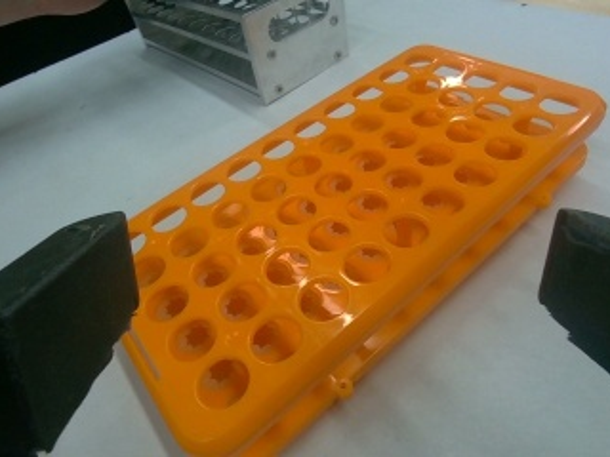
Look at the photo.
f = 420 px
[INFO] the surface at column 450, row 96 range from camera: 22.8 cm
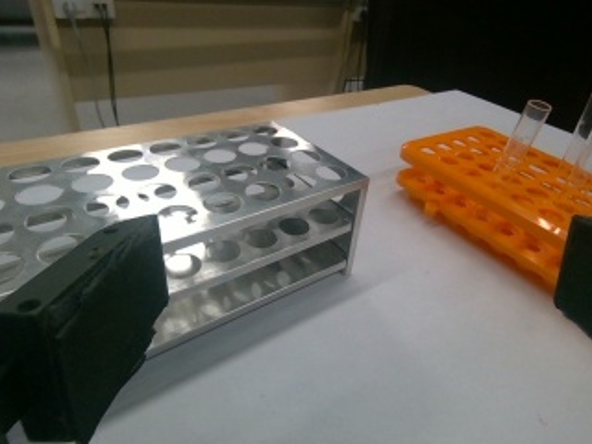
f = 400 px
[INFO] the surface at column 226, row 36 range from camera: 158.4 cm
